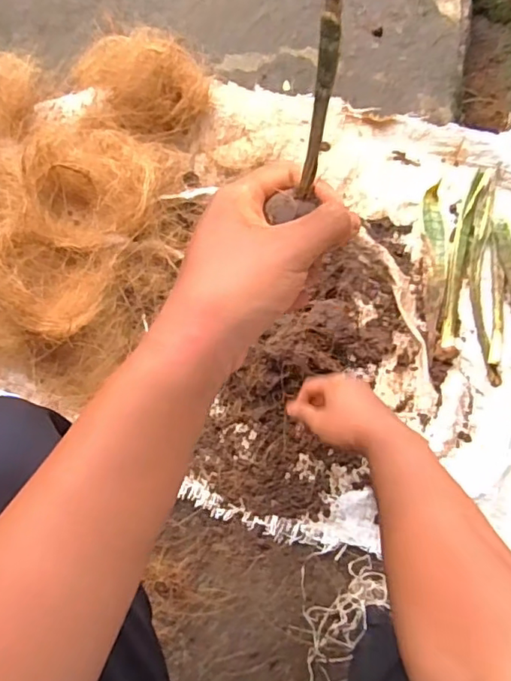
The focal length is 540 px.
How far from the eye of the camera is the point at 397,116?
88.6 centimetres

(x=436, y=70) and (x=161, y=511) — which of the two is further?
(x=436, y=70)

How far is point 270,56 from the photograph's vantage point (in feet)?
3.013

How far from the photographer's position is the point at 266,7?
0.939 meters

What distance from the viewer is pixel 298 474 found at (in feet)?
2.466

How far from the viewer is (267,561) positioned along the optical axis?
721 millimetres

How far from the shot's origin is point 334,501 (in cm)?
75.1

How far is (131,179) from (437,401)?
522mm

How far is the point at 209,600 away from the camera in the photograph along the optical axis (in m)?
0.702

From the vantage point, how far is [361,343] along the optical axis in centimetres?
79.7

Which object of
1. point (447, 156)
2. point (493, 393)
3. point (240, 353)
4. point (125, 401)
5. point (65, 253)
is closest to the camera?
point (125, 401)

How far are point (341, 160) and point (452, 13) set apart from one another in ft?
1.083

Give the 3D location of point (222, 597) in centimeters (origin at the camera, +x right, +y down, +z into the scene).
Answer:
(-4.6, 33.7, 70.7)

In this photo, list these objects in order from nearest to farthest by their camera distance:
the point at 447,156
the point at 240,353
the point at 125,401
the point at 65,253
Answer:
the point at 125,401, the point at 240,353, the point at 65,253, the point at 447,156

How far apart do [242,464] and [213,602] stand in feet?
0.594

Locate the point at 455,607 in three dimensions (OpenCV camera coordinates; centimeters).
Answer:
(11.5, 15.7, 32.9)

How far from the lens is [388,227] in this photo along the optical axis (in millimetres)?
857

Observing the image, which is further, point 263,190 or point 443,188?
point 443,188

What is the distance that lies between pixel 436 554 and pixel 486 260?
0.590 m

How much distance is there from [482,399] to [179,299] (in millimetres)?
641

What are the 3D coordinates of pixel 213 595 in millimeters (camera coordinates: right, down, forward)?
(-58, 334, 705)

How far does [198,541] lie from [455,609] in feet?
1.476

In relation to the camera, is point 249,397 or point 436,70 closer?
point 249,397
